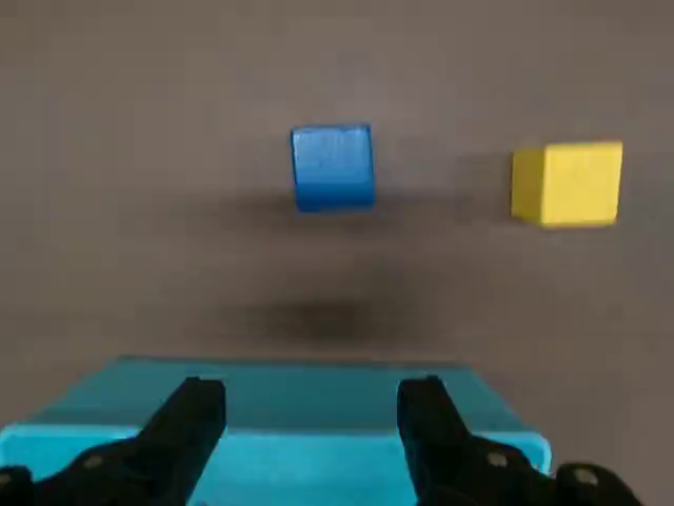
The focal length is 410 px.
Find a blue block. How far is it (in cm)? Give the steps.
Pixel: (332, 166)
Edges: (330, 125), (335, 210)
Span in pixels = √((335 − 330)² + (210 − 125)²) = 85 px
Actual span ≈ 5.1 cm
Distance from the camera = focal length × actual span / span in pixels = 410 × 5.1 / 85 = 24.6 cm
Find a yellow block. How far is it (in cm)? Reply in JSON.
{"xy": [567, 183], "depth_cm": 25.4}
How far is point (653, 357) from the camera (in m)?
0.335
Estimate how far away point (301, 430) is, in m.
0.233
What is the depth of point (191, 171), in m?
0.295
